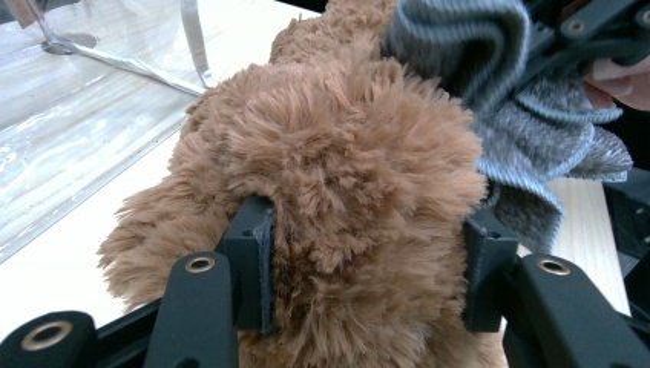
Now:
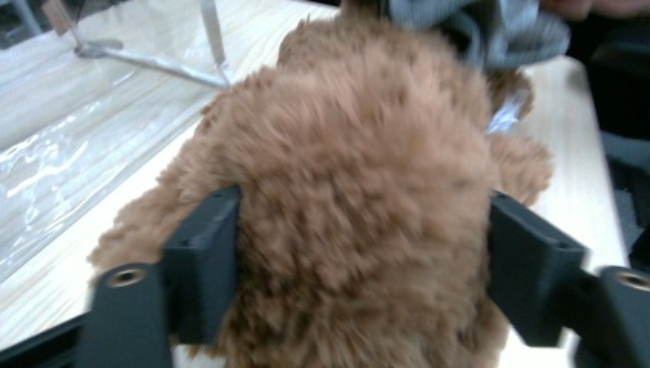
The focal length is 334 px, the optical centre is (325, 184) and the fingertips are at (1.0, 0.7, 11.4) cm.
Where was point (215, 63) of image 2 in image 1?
[196, 72]
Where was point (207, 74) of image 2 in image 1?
[187, 82]
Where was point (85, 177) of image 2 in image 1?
[52, 185]
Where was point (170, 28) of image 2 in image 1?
[147, 29]
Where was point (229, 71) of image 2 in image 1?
[211, 81]
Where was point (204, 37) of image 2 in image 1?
[184, 43]
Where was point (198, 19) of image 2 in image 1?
[177, 22]
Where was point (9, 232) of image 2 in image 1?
out of view
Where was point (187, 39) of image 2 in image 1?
[165, 43]
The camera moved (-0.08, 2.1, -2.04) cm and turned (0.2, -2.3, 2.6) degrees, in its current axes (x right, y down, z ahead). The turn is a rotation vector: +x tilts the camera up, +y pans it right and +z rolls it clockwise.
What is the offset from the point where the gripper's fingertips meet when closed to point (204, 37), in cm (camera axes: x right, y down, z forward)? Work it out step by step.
Match in image 1: (184, 43)
Lens distortion: small
With the camera's turn undone = (184, 43) rotated by (-0.2, 2.3, -2.6) degrees = (194, 53)
Shift in y = 53 - 37 = 16 px
Pixels from centre = 53 - 184 = -131 px
Depth = (focal length * move down - pixels from centre * move ahead) / shift = (334 * 2.1 - (-131) * (-2.04)) / 16 = (701.4 - 267.24) / 16 = 434.16 / 16 = 27.1 cm
Right of the camera = (x - centre x) * depth / focal length = (204 - 325) * 27.1 / 334 = -9.8 cm
Down from the camera = (y - centre y) * depth / focal length = (37 - 184) * 27.1 / 334 = -11.9 cm
From the fingertips = (right, down, depth) - fingertips = (-9.8, -11.9, 27.1) - (1.0, 0.7, 11.4) = (-10.8, -12.6, 15.7) cm
Between the fingers? no
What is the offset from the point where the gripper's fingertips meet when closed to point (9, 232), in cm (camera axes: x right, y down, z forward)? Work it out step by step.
Match in image 1: out of view, so can't triangulate
Estimated depth ≈ 20.5 cm
Right of the camera = (x - centre x) * depth / focal length = (9 - 325) * 20.5 / 334 = -19.4 cm
Down from the camera = (y - centre y) * depth / focal length = (232 - 184) * 20.5 / 334 = 2.9 cm
From the fingertips = (right, down, depth) - fingertips = (-19.4, 2.9, 20.5) - (1.0, 0.7, 11.4) = (-20.4, 2.2, 9.1) cm
Between the fingers? no
